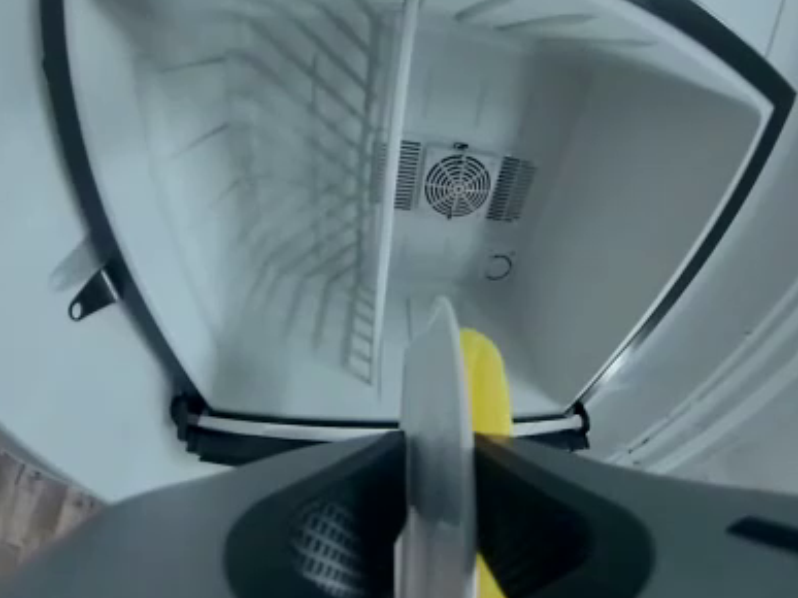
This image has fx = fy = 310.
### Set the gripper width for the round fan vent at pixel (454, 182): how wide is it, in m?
around 0.080 metres

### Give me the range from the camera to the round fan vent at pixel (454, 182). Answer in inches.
around 14.2 inches

